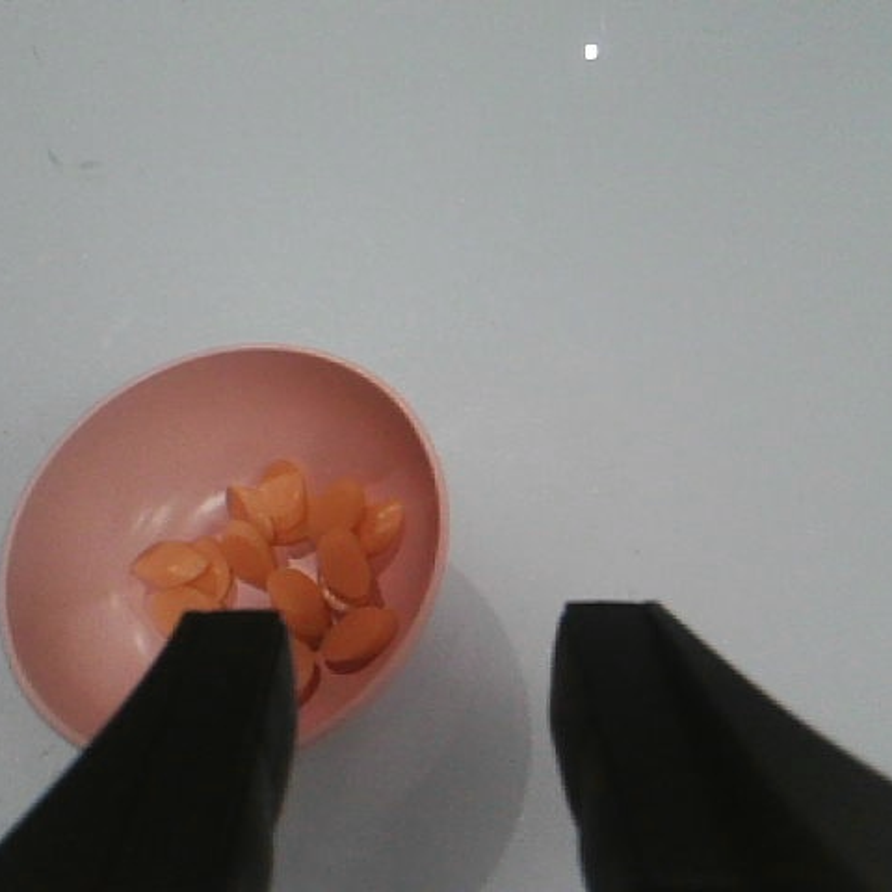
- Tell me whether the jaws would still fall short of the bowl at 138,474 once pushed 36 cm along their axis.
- no
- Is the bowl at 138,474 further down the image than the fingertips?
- No.
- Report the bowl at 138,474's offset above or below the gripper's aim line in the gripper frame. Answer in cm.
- The up/down move of the end effector in its own frame that lines it up with the bowl at 138,474 is 5.8 cm down.
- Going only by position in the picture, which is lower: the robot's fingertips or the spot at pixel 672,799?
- In the picture, the spot at pixel 672,799 appears lower than the robot's fingertips.
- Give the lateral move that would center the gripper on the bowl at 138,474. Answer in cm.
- 9.6 cm to the left to line up with the bowl at 138,474.
